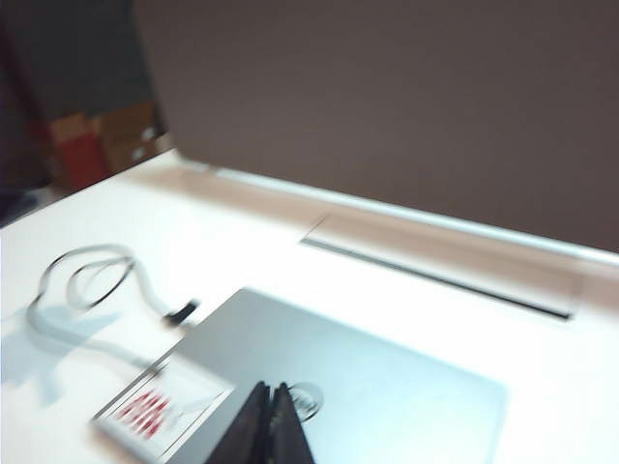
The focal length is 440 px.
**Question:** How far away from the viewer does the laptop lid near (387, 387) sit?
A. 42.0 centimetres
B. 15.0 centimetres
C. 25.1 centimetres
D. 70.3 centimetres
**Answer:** A. 42.0 centimetres

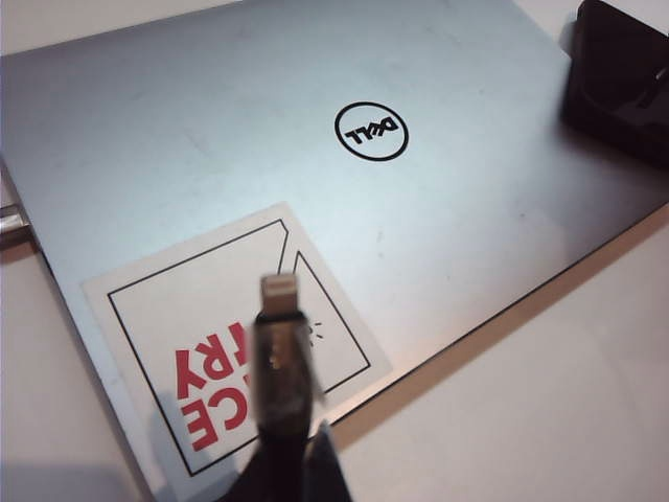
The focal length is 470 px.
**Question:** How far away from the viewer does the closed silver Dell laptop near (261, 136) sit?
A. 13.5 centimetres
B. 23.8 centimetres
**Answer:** B. 23.8 centimetres

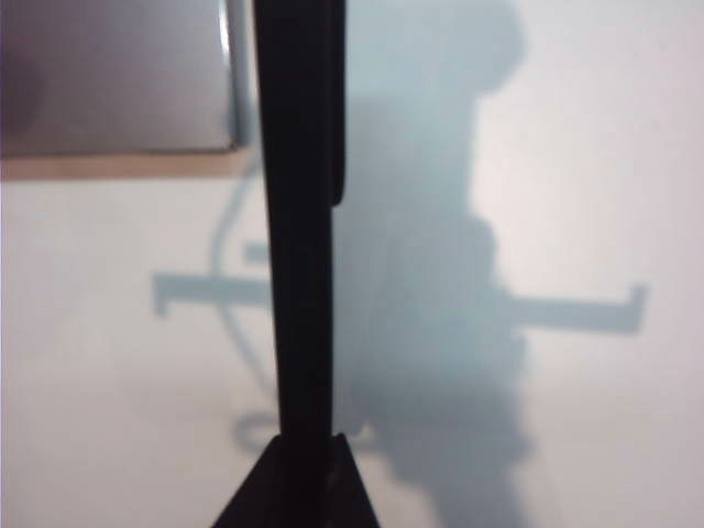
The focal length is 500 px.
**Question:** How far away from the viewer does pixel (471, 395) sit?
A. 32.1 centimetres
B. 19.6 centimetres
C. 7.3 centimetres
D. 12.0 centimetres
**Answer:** B. 19.6 centimetres

